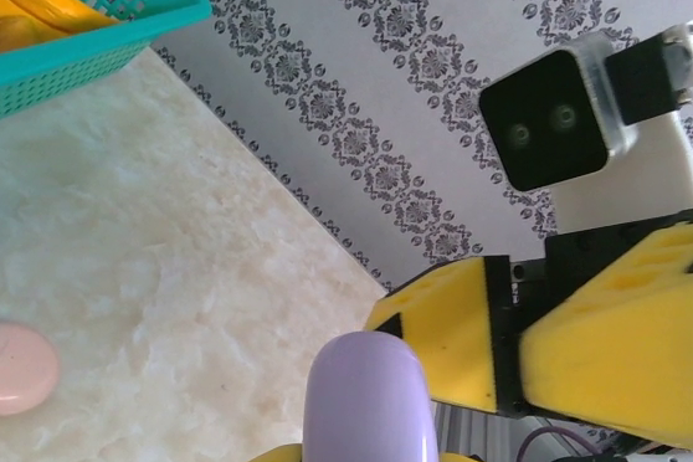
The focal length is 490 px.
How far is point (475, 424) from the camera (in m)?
0.59
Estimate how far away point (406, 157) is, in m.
0.61
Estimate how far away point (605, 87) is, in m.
0.15
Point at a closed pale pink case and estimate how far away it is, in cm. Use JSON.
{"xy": [11, 369], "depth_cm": 23.9}
